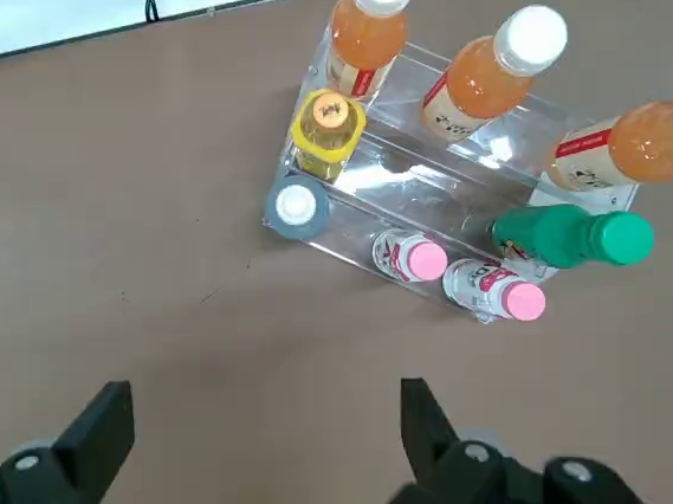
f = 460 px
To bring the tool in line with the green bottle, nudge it right.
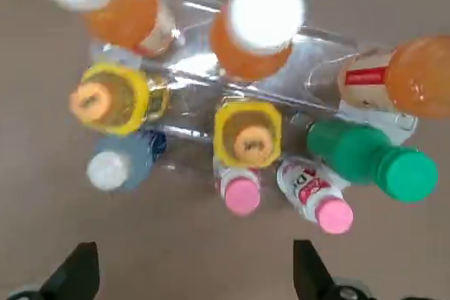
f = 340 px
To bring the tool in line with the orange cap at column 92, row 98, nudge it left.
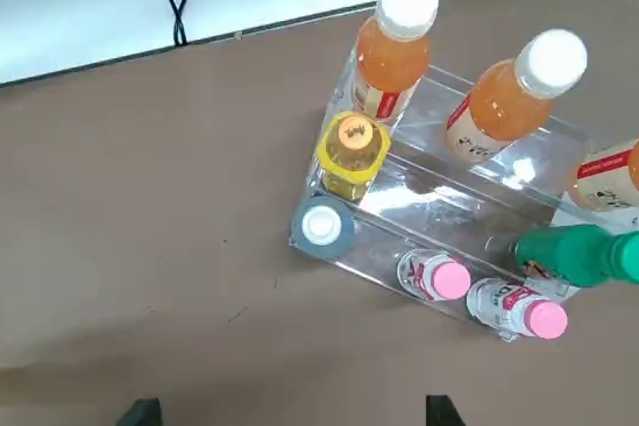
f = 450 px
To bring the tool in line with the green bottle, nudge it right.
